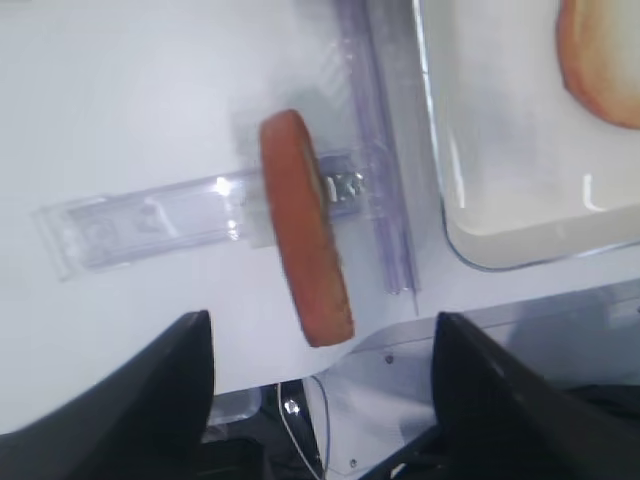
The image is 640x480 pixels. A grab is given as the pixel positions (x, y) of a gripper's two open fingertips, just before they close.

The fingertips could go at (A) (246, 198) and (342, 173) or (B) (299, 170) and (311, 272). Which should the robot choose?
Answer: A

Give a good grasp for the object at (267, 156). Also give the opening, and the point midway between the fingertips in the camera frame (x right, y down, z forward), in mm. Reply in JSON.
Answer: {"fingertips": [[252, 236], [358, 210]], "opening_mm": 42, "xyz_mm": [-6, 2, 186]}

